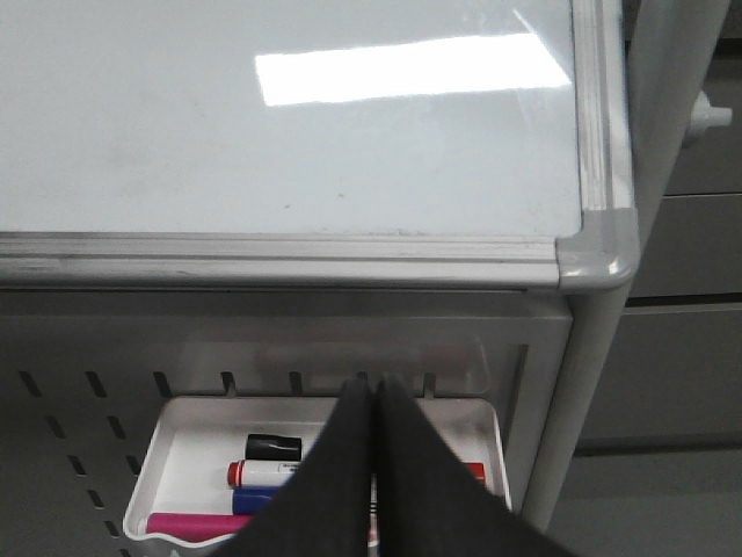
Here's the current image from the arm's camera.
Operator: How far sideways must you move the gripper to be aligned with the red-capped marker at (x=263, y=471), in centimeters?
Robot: left 6.2
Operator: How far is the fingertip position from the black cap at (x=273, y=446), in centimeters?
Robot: 24.2
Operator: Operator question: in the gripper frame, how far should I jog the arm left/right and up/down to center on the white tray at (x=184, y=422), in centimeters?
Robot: left 11.4 and down 13.9
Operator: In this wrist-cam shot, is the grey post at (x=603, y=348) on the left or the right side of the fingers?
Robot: right
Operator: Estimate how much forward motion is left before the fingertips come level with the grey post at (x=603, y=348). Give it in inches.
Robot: 6.3
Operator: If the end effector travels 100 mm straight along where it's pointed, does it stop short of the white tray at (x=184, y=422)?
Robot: Yes
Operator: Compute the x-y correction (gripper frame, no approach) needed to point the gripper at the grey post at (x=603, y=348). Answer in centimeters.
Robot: right 11.9 and down 7.2
